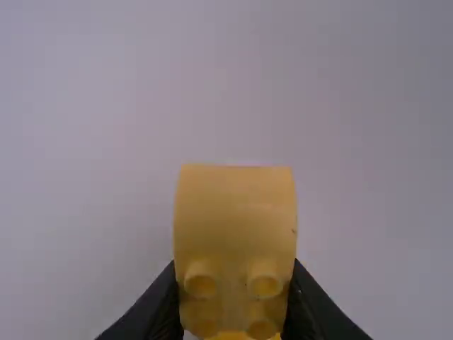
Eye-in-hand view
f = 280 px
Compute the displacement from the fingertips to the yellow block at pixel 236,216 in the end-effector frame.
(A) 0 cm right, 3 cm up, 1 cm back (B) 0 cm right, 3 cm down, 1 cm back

A

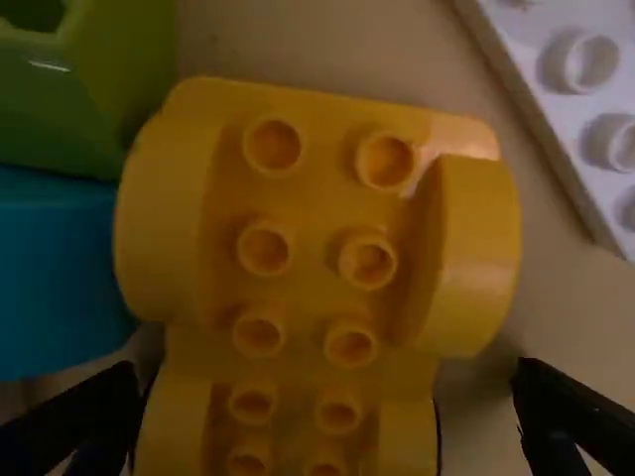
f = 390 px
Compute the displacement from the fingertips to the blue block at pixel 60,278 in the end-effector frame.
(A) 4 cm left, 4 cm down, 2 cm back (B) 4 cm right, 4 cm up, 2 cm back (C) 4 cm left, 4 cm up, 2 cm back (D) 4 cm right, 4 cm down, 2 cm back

C

